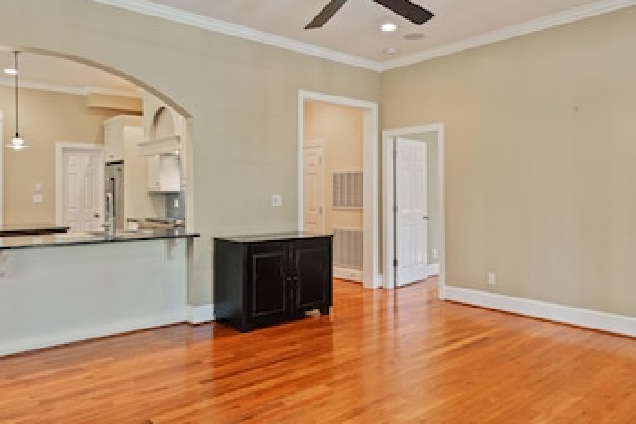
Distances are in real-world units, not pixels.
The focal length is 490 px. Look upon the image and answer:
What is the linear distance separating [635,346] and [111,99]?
25.8 ft

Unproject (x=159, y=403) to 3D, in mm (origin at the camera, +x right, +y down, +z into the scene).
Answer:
(-1010, 1212, 3202)

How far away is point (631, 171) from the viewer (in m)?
4.46

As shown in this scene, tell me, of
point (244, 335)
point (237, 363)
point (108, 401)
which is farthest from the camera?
point (244, 335)

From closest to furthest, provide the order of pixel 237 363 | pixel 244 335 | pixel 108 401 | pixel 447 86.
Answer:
1. pixel 108 401
2. pixel 237 363
3. pixel 244 335
4. pixel 447 86

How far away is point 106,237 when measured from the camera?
476 centimetres

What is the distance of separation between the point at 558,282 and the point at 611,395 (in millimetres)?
1924

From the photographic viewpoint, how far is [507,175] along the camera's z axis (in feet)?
17.8

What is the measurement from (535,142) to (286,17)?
291 centimetres

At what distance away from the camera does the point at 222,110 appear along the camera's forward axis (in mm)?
5177

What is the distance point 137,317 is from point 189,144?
69.3 inches

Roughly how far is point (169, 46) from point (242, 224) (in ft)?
6.41

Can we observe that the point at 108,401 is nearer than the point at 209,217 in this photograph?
Yes

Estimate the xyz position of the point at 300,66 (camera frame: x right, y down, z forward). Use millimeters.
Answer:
(-199, -1731, 5816)

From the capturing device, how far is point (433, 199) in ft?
26.3

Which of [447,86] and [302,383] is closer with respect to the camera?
[302,383]

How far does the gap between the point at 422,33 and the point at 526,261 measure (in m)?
2.73

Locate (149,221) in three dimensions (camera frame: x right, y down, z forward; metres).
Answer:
(-2.52, 0.13, 7.48)

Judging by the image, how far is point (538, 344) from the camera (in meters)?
4.33

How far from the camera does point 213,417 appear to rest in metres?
2.99

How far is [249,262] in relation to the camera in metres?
4.81

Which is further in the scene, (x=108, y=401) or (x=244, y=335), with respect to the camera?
(x=244, y=335)

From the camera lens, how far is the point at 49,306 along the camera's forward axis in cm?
430
